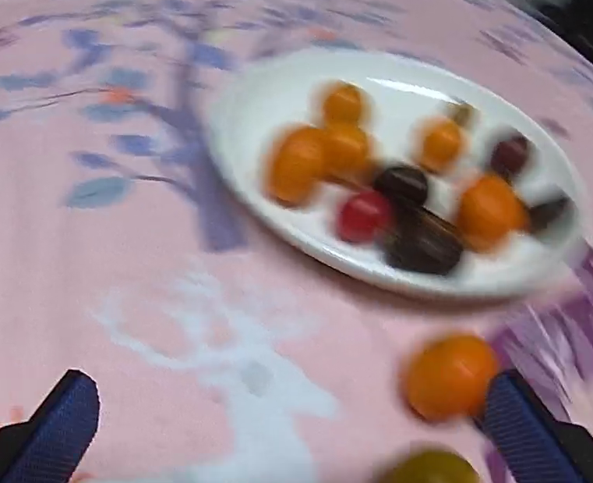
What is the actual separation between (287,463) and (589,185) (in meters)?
0.343

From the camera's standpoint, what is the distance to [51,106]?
32.5 cm

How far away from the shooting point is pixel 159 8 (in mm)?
464

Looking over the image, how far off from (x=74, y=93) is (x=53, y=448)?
0.328 m

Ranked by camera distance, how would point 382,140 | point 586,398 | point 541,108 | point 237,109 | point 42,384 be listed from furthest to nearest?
point 541,108 > point 382,140 > point 237,109 > point 586,398 > point 42,384

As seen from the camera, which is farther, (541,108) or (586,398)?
(541,108)

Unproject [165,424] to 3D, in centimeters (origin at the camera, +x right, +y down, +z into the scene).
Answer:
(-5.4, 7.6, 18.5)

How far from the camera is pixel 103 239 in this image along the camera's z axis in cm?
24.7

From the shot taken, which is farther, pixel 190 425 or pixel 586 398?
pixel 586 398

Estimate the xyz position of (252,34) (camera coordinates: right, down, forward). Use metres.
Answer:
(-0.044, -0.204, 0.443)

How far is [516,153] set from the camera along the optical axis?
304 mm

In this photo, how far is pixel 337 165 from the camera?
0.282 m

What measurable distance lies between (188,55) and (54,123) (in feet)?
0.471

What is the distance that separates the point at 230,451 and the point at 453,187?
0.748 ft

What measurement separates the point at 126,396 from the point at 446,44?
20.25 inches

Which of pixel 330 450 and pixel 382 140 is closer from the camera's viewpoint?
pixel 330 450

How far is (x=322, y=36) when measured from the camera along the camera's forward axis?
1.525 ft

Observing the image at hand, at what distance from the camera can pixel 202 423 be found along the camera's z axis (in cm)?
18.8

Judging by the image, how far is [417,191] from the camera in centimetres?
25.8

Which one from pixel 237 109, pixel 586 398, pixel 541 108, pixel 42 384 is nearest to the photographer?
pixel 42 384

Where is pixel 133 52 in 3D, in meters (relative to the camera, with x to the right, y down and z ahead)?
(-0.145, -0.169, 0.390)

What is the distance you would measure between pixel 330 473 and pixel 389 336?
76 millimetres

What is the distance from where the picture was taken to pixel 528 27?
62.6 cm
